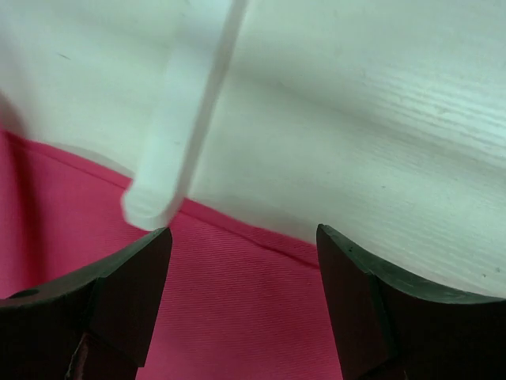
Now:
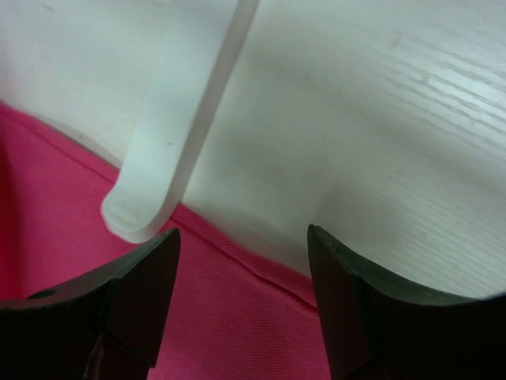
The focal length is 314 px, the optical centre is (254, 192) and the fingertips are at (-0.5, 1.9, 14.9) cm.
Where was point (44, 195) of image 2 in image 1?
[62, 209]
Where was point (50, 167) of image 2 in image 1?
[69, 183]
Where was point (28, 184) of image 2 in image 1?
[47, 201]
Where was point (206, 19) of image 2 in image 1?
[199, 46]
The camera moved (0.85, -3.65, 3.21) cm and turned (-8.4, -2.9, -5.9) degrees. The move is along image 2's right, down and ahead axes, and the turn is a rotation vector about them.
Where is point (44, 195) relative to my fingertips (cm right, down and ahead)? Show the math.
Match in image 1: (62, 209)
Lens distortion: small
With the camera's turn undone = (62, 209) rotated by (8.4, 2.9, 5.9) degrees = (84, 144)
Shift in y = 144 - 195 = -51 px
Pixels from centre = 144 - 192 = -48 px
Depth = (focal length * move down - pixels from centre * move ahead) / shift = (314 * (-3.65) - (-48) * 3.21) / (-51) = (-1146.1 - (-154.08)) / (-51) = -992.02 / (-51) = 19.5 cm
Right of the camera: about -13.2 cm
Down from the camera: about 0.2 cm
Offset = (right, down, depth) - fingertips = (-13.2, 0.2, 19.5) - (-0.5, 1.9, 14.9) = (-12.7, -1.7, 4.6) cm
Between the fingers? no
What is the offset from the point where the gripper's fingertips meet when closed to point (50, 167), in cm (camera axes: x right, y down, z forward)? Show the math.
Match in image 1: (69, 183)
Lens distortion: small
With the camera's turn undone = (69, 183) rotated by (8.4, 2.9, 5.9) degrees = (91, 119)
Shift in y = 119 - 167 = -48 px
Pixels from centre = 119 - 192 = -73 px
Depth = (focal length * move down - pixels from centre * move ahead) / shift = (314 * (-3.65) - (-73) * 3.21) / (-48) = (-1146.1 - (-234.33)) / (-48) = -911.77 / (-48) = 19.0 cm
Right of the camera: about -12.5 cm
Down from the camera: about -1.5 cm
Offset = (right, down, depth) - fingertips = (-12.5, -1.5, 19.0) - (-0.5, 1.9, 14.9) = (-12.0, -3.4, 4.1) cm
Between the fingers? no
